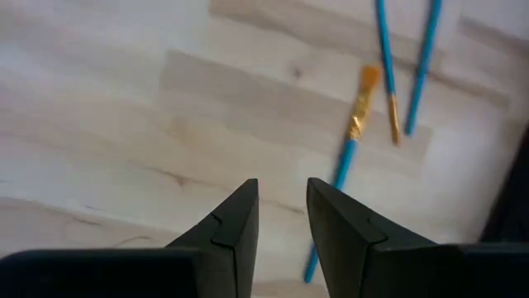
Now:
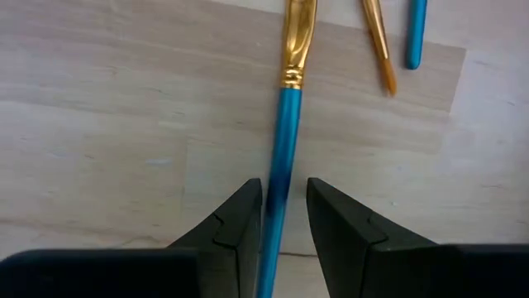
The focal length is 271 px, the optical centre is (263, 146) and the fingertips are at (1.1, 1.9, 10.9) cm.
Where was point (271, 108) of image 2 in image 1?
[340, 146]
